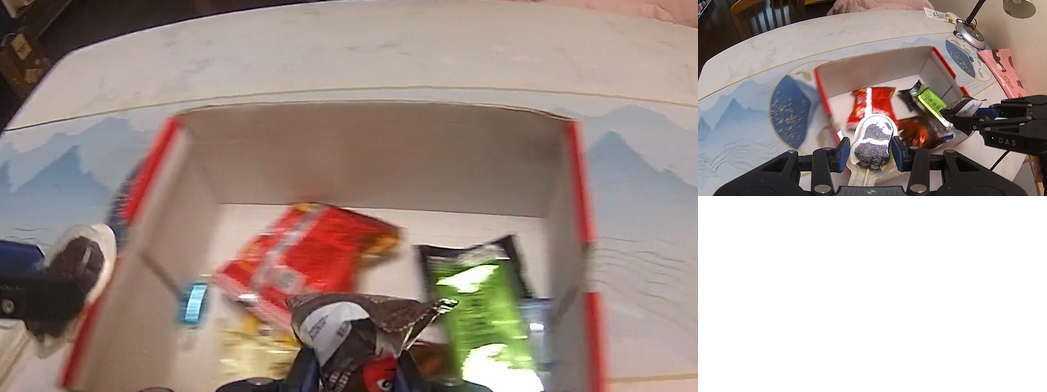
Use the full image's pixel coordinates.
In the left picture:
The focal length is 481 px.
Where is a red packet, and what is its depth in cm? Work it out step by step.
Location: (302, 256)
Endpoints: (249, 308), (363, 213)
Span in pixels = sqrt((363 - 249)^2 + (308 - 213)^2) = 148 px
Physical span: about 10.4 cm
Distance = focal length * physical span / span in pixels = 481 * 10.4 / 148 = 33.8 cm
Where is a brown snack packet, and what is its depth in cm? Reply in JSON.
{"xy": [360, 345], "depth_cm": 13.7}
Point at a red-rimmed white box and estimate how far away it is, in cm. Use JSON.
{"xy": [379, 153], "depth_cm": 33.4}
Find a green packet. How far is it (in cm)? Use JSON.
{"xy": [481, 306], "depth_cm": 27.6}
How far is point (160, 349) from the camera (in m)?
0.319
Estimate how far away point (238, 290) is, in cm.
32.5
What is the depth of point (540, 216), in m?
0.358
